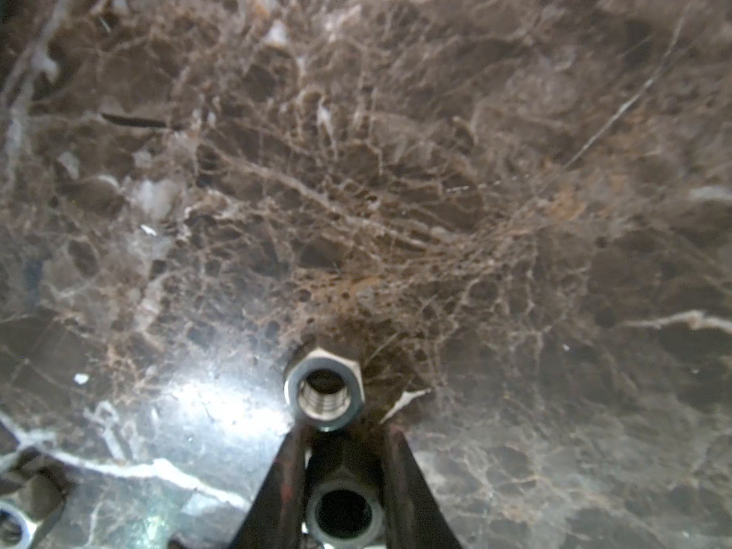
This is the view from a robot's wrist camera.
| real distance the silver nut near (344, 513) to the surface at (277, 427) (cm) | 3.0 |
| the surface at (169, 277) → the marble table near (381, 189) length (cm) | 6.6 |
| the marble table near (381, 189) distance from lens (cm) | 8.4 |
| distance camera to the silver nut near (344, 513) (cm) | 8.9 |
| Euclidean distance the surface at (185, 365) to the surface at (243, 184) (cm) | 5.5 |
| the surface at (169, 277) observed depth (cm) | 8.6 |
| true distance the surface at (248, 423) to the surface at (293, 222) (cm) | 6.2 |
